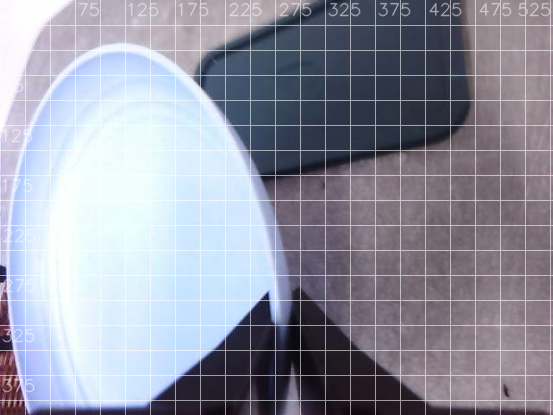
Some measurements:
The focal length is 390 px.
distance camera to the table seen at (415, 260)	0.231 metres
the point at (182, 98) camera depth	0.146 metres
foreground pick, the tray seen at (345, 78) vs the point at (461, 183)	the point at (461, 183)
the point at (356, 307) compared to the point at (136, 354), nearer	the point at (136, 354)
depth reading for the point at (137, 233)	0.185 metres
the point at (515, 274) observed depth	0.200 metres
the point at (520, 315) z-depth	0.193 metres
